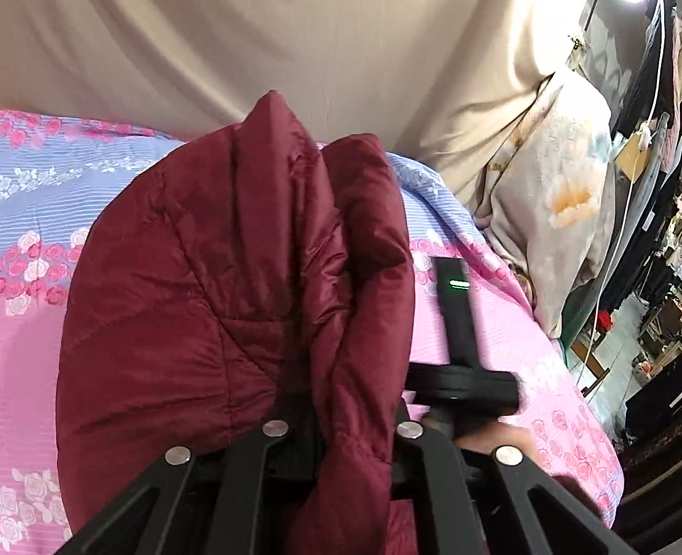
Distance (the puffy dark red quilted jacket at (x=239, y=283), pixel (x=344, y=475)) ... 3.2 inches
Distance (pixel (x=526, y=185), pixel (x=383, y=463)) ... 28.5 inches
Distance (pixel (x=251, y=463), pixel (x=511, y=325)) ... 23.3 inches
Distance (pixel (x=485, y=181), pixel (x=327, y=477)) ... 30.9 inches
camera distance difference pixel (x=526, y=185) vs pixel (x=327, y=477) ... 21.6 inches
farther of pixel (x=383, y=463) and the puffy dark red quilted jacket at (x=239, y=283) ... the puffy dark red quilted jacket at (x=239, y=283)
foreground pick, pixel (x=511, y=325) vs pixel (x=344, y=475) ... pixel (x=344, y=475)
